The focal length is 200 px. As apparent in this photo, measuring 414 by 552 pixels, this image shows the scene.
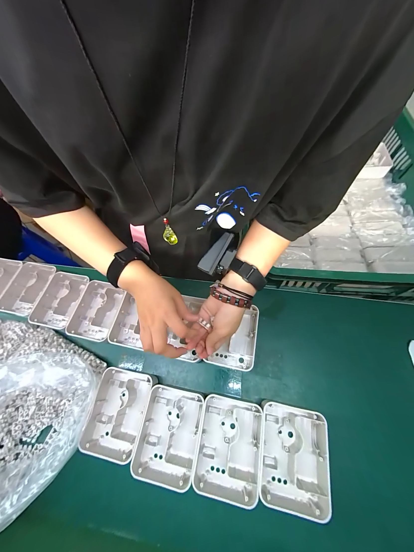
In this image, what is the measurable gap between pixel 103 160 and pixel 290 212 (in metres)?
0.234

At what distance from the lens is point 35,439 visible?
0.357 metres

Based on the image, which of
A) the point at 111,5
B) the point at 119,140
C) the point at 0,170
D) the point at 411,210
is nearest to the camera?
the point at 111,5

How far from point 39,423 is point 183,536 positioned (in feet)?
1.062

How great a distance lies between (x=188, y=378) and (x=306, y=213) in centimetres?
36.0

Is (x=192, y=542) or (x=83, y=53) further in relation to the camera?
(x=192, y=542)

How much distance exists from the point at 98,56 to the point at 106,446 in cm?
50.3

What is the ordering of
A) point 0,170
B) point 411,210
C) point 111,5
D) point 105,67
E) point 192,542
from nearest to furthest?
point 111,5
point 105,67
point 0,170
point 192,542
point 411,210

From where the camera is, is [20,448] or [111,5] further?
[20,448]

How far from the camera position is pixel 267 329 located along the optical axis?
426mm

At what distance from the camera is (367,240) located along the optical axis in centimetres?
54.8

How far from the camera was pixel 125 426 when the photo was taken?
1.174ft

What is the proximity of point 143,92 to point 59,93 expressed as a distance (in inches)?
2.37

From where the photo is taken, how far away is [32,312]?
1.431 feet

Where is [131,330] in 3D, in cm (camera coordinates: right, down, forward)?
(-16.8, 12.1, 43.7)

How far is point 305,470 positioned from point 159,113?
0.506 metres

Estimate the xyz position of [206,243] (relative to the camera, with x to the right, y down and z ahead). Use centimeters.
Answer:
(-0.1, -6.1, 36.9)

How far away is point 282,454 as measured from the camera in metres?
0.325

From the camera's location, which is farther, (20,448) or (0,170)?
(20,448)

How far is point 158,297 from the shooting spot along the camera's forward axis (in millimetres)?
285

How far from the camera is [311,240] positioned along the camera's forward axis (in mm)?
583

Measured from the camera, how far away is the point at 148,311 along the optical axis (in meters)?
0.283

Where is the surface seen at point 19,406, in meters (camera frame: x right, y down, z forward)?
(-0.350, 0.245, 0.368)
